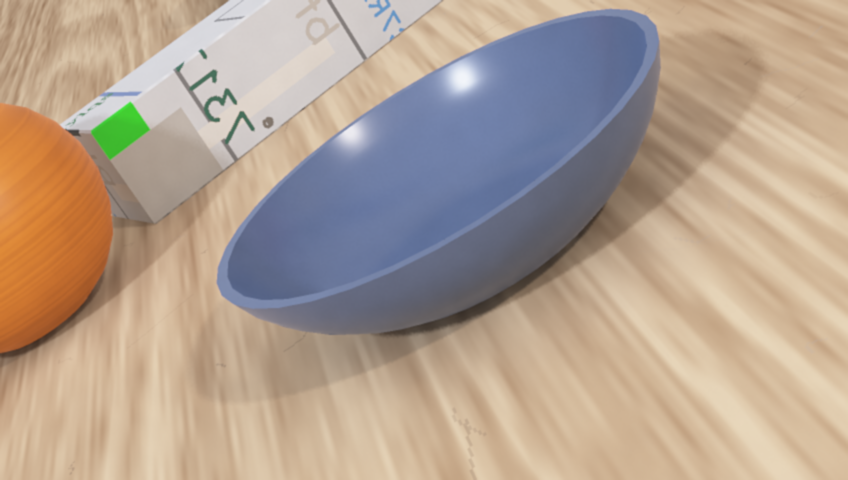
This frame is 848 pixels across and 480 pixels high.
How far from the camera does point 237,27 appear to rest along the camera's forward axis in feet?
1.90

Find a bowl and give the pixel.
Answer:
(452, 181)

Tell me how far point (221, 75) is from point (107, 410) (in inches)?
6.78

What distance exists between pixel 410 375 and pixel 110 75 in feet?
1.78

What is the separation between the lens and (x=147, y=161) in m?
0.57

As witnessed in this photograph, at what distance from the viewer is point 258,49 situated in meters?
0.58

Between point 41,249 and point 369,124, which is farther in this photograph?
point 41,249

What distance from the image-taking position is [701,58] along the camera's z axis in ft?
1.40

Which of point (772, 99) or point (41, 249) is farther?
point (41, 249)

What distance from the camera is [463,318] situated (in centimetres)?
36.9

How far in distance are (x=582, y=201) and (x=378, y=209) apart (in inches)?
3.75

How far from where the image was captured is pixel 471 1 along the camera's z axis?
1.960 feet

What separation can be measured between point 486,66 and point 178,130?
0.569ft

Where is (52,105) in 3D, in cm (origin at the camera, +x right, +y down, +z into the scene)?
(-19.9, -7.2, 87.9)

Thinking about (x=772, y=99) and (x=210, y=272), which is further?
(x=210, y=272)

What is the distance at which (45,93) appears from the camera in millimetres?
924

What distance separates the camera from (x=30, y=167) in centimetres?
49.7

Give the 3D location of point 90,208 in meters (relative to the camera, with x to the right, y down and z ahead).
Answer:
(-0.104, -0.010, 0.511)
